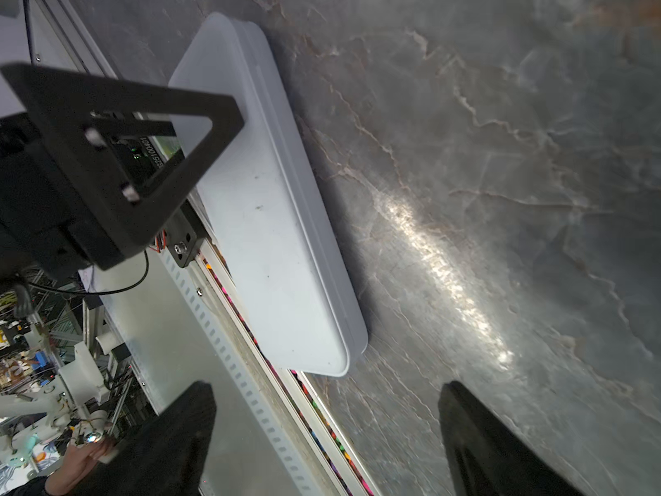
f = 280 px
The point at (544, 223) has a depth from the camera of 11 cm.
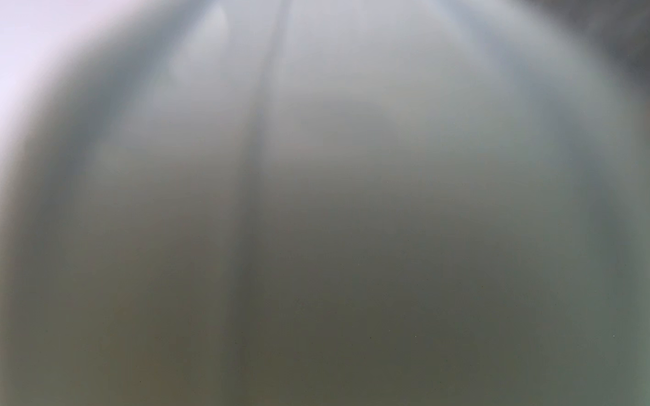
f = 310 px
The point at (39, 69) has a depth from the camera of 42 cm.
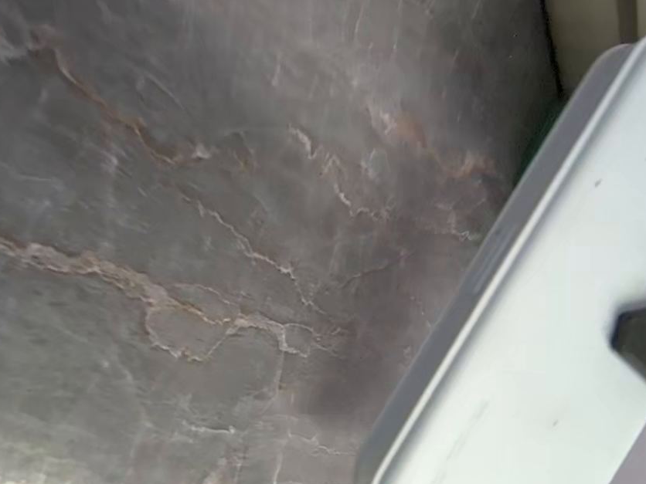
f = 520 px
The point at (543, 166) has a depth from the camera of 20 cm.
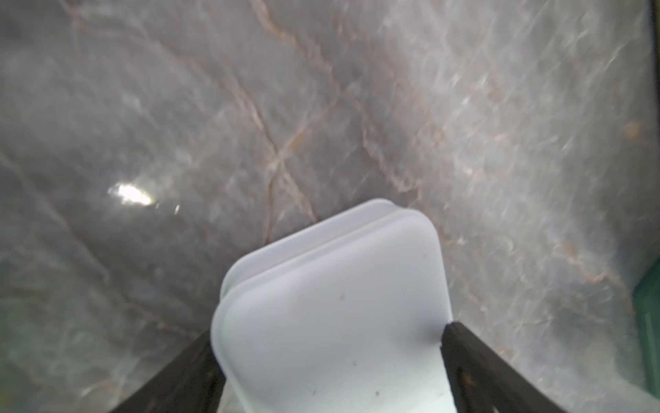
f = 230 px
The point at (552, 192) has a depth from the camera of 16 cm.
